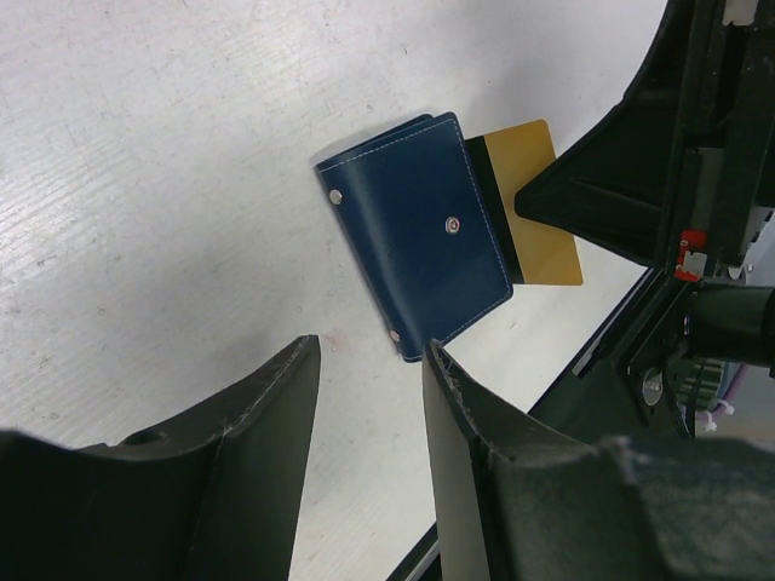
Query: In which direction and by how much should the end effector translate sideways to align with the navy card holder at pixel (402, 190)? Answer in a sentence.
Result: Taken left-right from the claw, the navy card holder at pixel (402, 190) is located 1.2 centimetres right.
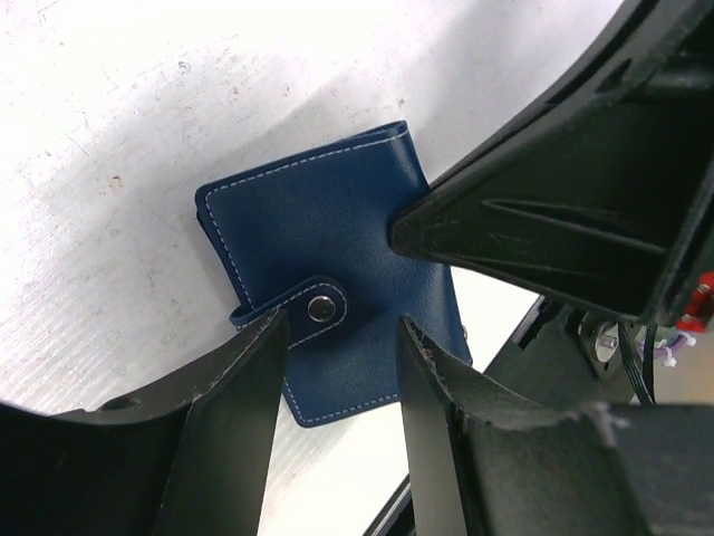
Query: In which direction and by how much should the end effector translate sideways to align with the navy card holder at pixel (296, 226)? Answer in a sentence.
Result: Taken left-right from the claw, the navy card holder at pixel (296, 226) is located 1.5 centimetres left.
